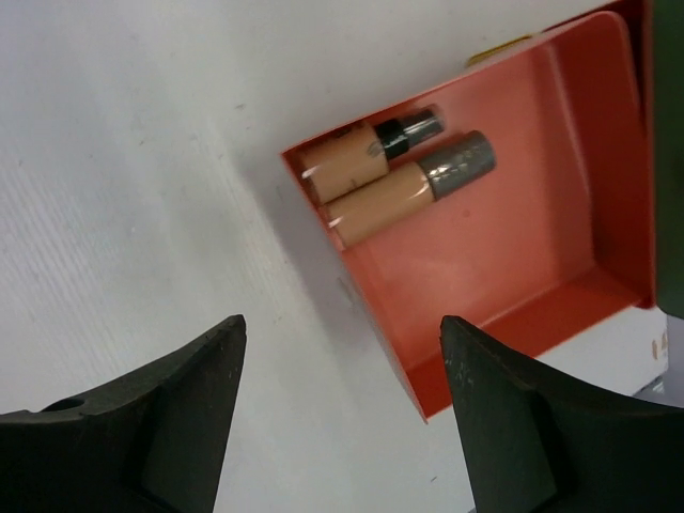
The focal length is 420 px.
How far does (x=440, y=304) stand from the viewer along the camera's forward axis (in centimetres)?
30.6

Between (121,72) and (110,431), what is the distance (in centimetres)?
25.3

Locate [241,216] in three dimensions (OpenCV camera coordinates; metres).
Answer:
(-0.075, -0.030, 0.296)

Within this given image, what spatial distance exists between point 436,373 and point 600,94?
0.691 ft

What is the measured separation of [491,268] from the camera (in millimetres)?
308

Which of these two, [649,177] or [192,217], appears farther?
[192,217]

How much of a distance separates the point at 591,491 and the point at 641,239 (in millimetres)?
260

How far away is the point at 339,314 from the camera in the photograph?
34.2 cm

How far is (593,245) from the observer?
32.6 cm

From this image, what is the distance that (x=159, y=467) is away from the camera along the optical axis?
8.0 centimetres

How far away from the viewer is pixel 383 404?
1.241 ft

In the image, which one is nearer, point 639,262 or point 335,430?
point 639,262

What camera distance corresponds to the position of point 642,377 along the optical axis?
0.537 meters

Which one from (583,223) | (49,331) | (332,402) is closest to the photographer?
(49,331)

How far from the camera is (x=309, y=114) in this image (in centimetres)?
30.0

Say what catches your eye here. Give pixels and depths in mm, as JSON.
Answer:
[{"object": "open orange drawer", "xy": [513, 246], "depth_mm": 308}]

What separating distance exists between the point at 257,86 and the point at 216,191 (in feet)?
0.251

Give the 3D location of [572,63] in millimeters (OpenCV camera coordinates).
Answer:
(146, -127, 270)
